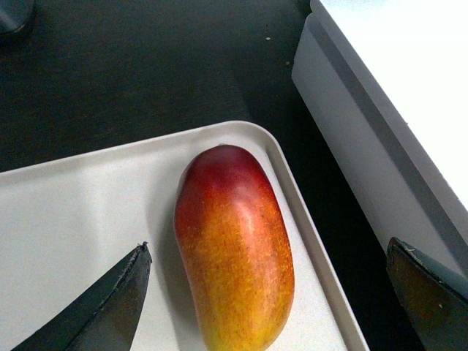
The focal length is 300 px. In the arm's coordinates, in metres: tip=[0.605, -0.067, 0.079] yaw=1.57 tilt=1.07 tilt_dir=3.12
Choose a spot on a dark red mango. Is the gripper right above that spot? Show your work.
Dark red mango: at (234, 248)
Where the gripper would land: (258, 275)
Gap right in the picture ~ -0.011 m
Gap up in the picture ~ 0.012 m
Picture right, in the arm's axes = (cos(yaw), sin(yaw)) = (cos(1.57), sin(1.57)) = (0.001, 1.000)
Picture up, in the arm's axes = (-sin(yaw), cos(yaw)) = (-1.000, 0.001)
Move = gap right * picture right + gap up * picture up = -0.011 * (0.001, 1.000) + 0.012 * (-1.000, 0.001) = (-0.012, -0.011) m
Target = tip + move = (0.605, -0.067) + (-0.012, -0.011) = (0.593, -0.078) m
Distance to move = sqrt((-0.012)**2 + (-0.011)**2) = 0.016 m
Lined up (within 0.02 m)? 0.016 < 0.02, so yes
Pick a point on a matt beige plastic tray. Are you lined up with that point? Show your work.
Matt beige plastic tray: at (66, 219)
Where the gripper would land: (258, 275)
Gap right in the picture ~ -0.126 m
Gap up in the picture ~ 0.050 m
Picture right, in the arm's axes = (cos(yaw), sin(yaw)) = (cos(1.57), sin(1.57)) = (0.001, 1.000)
Picture up, in the arm's axes = (-sin(yaw), cos(yaw)) = (-1.000, 0.001)
Move = gap right * picture right + gap up * picture up = -0.126 * (0.001, 1.000) + 0.050 * (-1.000, 0.001) = (-0.050, -0.126) m
Target = tip + move = (0.605, -0.067) + (-0.050, -0.126) = (0.555, -0.193) m
Distance to move = sqrt((-0.050)**2 + (-0.126)**2) = 0.136 m
Lined up (within 0.02 m)? 0.136 >= 0.02, so no
